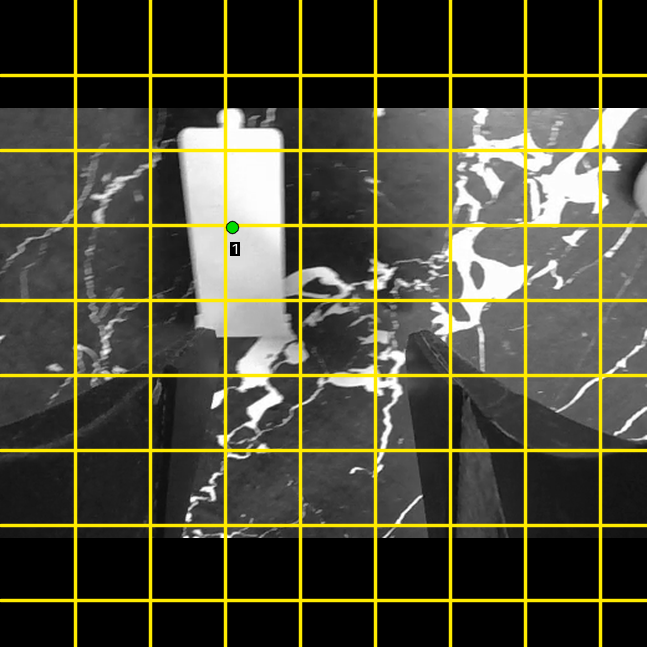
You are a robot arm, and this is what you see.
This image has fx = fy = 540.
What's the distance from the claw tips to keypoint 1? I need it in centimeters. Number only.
3.7

